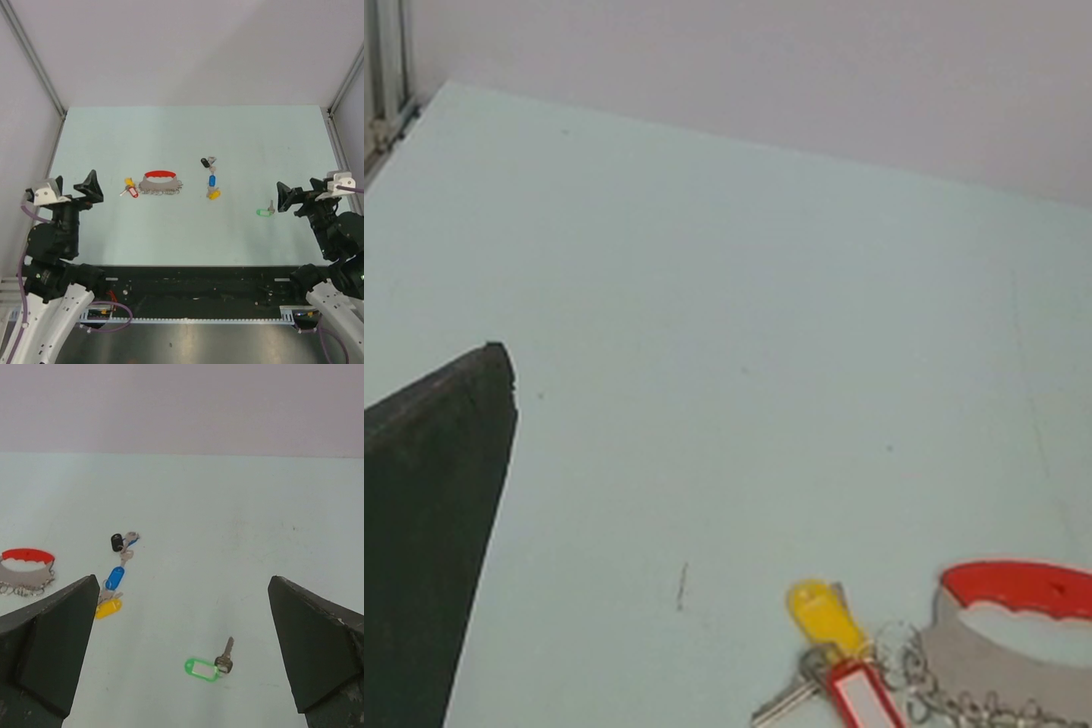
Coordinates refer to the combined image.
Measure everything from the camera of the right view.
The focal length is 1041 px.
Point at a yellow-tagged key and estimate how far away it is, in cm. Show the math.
Location: (820, 617)
Edge pixels: (803, 580), (846, 656)
Span in the image = sqrt((846 - 803)**2 + (656 - 580)**2) = 87 px
Physical span ~ 4.0 cm
Distance from the camera = focal length * physical span / span in the image = 1041 * 4.0 / 87 = 47.9 cm
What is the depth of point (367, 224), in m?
0.623
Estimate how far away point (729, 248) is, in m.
0.671
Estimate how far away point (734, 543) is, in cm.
49.9
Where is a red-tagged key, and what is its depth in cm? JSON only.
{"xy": [877, 713], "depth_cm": 44.4}
